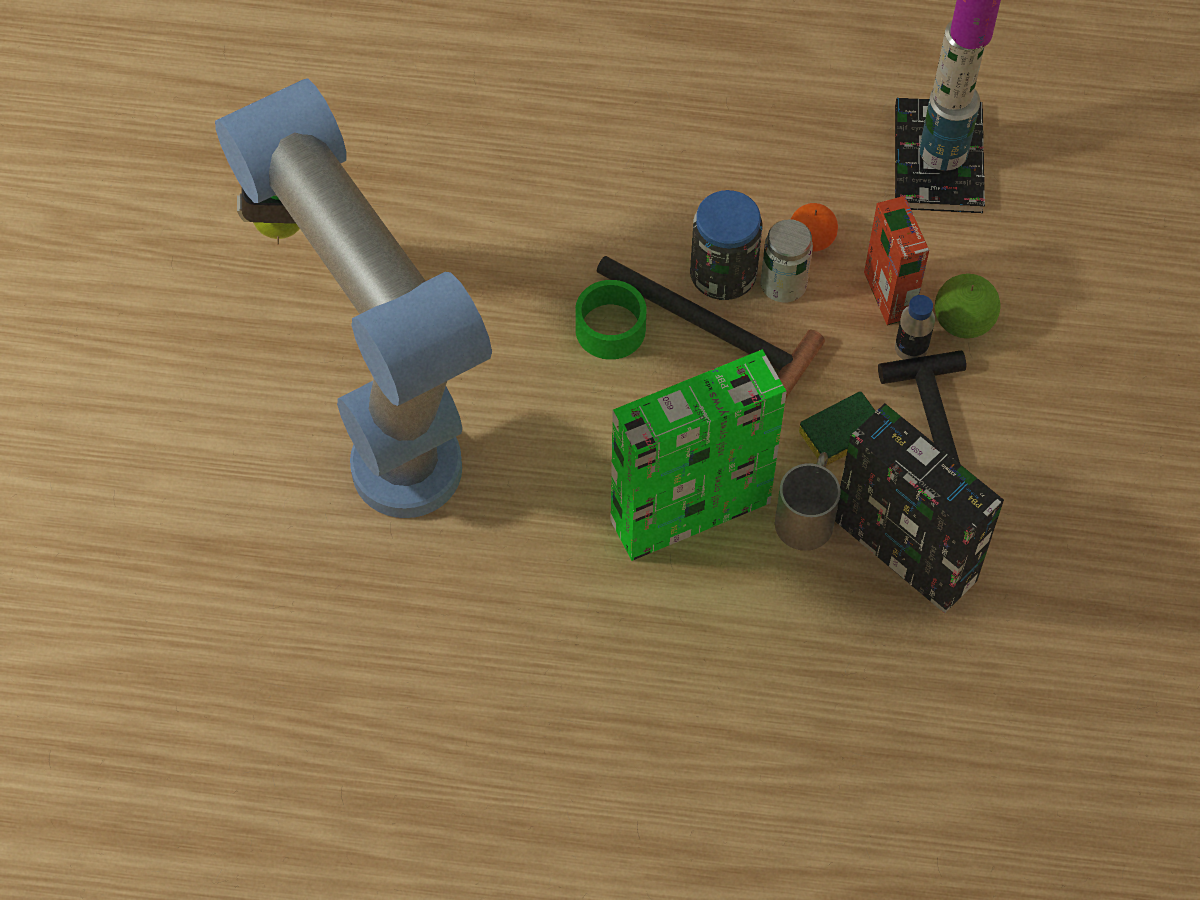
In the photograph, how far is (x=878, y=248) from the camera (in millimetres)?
3114

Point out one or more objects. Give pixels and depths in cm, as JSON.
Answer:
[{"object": "can", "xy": [948, 134], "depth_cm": 319.1}, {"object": "box", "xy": [695, 454], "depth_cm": 283.1}]

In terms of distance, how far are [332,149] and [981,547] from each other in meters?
0.895

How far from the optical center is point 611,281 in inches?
123.86

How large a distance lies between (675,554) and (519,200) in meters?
0.566

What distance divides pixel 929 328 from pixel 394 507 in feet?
2.345

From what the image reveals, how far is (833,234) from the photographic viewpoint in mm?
3192

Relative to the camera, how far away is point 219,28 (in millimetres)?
3398

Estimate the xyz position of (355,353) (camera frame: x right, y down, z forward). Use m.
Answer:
(-0.318, -0.125, 3.148)

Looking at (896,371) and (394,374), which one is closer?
(394,374)

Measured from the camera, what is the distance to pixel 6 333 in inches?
124.42

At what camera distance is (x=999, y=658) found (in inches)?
116.09

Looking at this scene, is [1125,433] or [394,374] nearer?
[394,374]

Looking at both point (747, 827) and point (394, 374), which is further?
point (747, 827)

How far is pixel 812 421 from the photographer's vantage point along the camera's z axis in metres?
3.074

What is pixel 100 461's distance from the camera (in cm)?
307.1

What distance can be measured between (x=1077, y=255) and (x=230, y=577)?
1.191 metres

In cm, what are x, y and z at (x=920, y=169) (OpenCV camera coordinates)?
(43.2, -37.8, 326.9)
